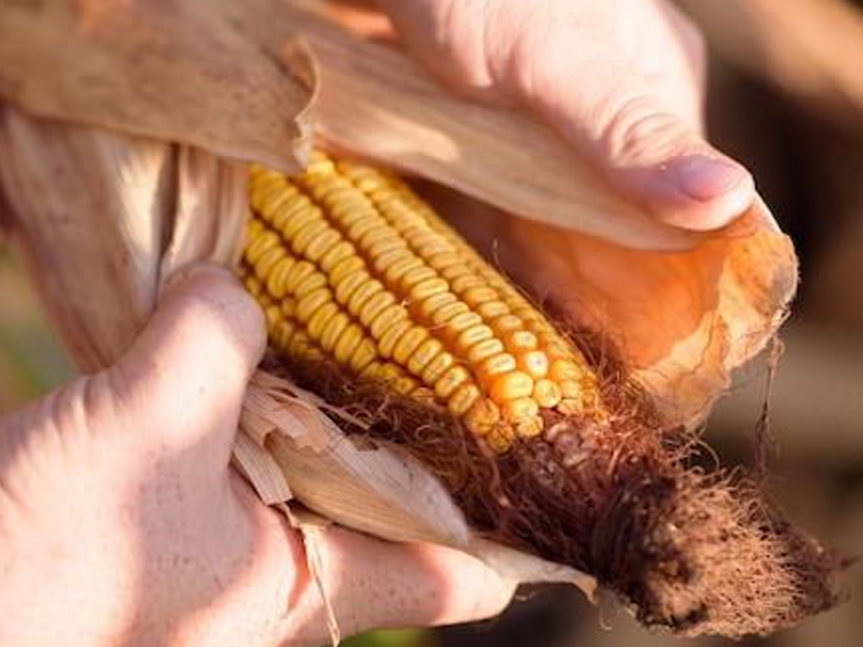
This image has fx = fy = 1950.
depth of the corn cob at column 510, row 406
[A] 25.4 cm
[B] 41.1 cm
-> B
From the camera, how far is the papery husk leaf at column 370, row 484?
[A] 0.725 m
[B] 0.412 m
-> B
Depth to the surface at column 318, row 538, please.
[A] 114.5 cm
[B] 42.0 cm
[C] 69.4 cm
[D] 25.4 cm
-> B
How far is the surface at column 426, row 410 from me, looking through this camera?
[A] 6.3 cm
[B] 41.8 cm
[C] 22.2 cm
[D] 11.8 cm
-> B
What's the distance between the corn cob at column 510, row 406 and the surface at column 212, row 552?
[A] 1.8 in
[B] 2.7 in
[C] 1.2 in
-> B
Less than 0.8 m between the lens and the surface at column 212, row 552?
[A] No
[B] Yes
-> B
